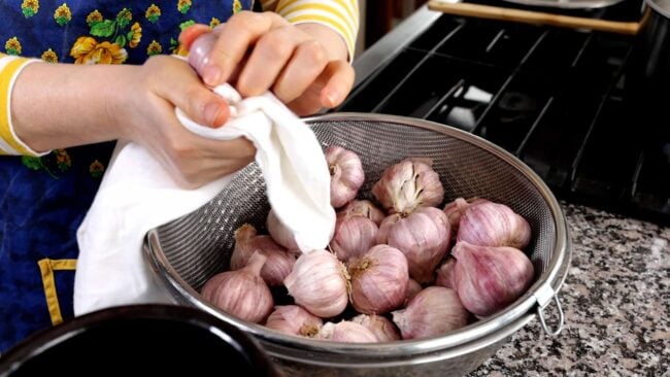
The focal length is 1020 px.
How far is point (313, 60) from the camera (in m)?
0.67
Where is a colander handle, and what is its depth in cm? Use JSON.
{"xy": [543, 304], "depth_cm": 65.7}
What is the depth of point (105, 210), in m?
0.69
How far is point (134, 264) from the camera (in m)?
0.72
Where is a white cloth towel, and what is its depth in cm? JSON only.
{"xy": [167, 202], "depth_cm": 70.4}
